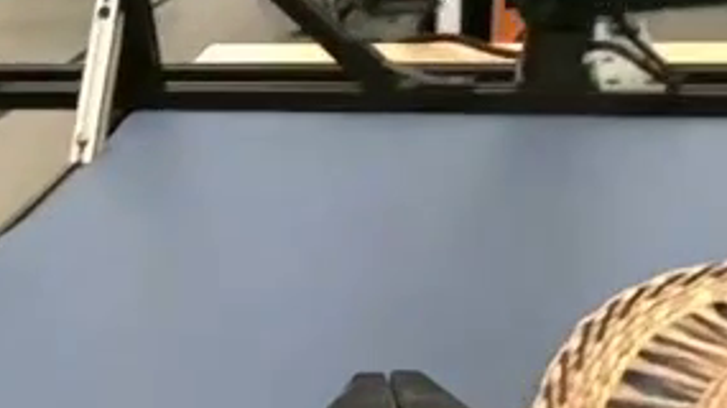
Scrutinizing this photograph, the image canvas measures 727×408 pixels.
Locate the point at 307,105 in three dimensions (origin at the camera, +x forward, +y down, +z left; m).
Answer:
(0.698, -0.081, 0.048)

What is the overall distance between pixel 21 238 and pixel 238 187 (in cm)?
15.1

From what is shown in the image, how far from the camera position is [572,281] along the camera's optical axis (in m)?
0.458

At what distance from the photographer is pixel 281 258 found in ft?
1.624

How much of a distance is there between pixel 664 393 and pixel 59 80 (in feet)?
1.982

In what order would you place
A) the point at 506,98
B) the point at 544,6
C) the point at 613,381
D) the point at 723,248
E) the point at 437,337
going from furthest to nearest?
the point at 506,98 > the point at 723,248 > the point at 437,337 > the point at 613,381 > the point at 544,6

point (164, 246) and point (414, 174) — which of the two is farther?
point (414, 174)

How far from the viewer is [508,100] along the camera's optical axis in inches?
26.35

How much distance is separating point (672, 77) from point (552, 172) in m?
0.156

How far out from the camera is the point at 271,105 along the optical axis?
2.310ft

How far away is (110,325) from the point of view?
44.0 centimetres

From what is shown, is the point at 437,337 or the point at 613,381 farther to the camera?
the point at 437,337

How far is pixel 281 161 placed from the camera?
0.620 m

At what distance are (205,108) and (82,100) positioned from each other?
0.350ft

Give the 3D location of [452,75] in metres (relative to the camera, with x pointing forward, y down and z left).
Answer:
(0.717, -0.108, -0.074)

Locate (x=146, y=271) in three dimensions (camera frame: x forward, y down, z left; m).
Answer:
(0.487, 0.041, 0.131)

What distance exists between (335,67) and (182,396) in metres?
0.407

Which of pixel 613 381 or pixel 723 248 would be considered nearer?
pixel 613 381

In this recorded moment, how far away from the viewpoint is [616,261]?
0.475m

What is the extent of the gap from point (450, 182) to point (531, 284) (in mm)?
134

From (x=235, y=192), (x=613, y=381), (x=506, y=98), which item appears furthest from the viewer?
(x=506, y=98)

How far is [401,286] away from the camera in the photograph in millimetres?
461

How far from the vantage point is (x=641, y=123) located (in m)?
0.642
